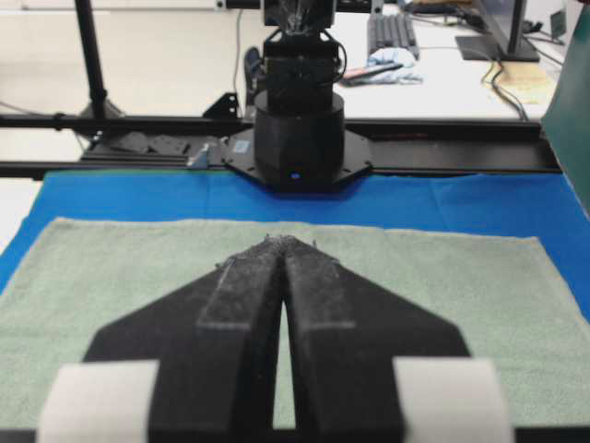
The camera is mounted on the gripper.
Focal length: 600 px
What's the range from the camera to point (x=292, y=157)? 63.7 cm
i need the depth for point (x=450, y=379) 7.8 cm
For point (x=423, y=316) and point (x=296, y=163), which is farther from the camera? point (x=296, y=163)
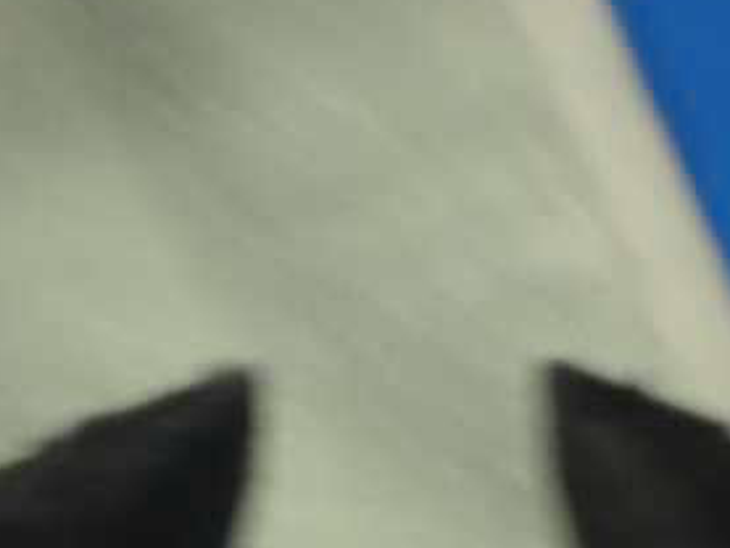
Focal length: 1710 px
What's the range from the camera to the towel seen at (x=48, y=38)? 33.8 cm
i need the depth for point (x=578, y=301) 35.3 cm
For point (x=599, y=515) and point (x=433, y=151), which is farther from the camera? point (x=433, y=151)
